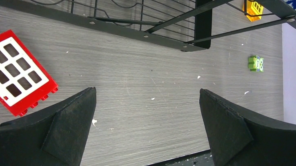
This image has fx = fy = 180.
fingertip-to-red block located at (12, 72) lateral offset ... left 176 millimeters
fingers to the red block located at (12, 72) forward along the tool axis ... 59 millimeters
